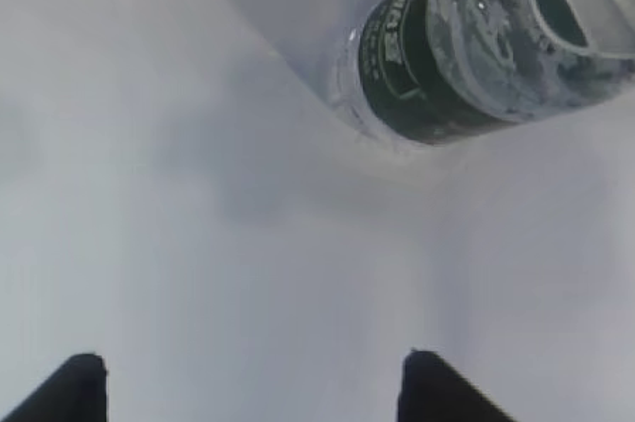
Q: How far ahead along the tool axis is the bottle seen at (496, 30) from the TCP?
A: about 81 millimetres
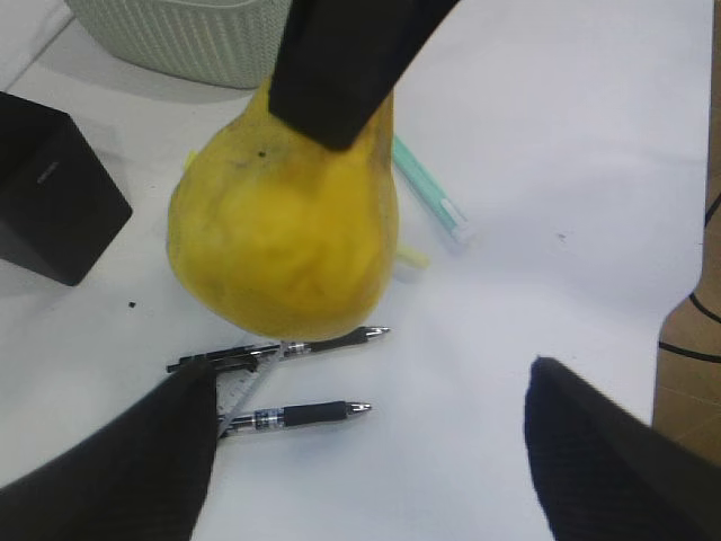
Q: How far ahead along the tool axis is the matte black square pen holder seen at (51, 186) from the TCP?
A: about 234 millimetres
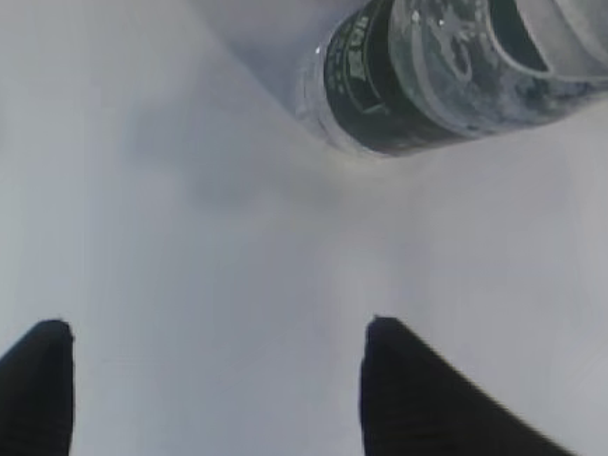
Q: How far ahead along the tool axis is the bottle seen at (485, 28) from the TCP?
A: about 74 millimetres
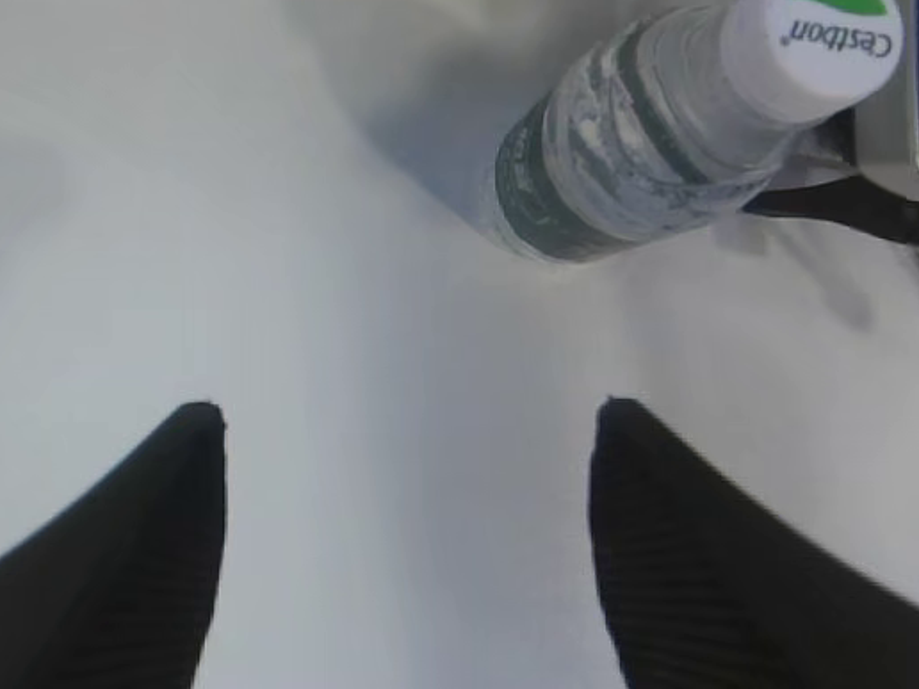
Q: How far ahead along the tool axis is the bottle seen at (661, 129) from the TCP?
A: about 108 millimetres
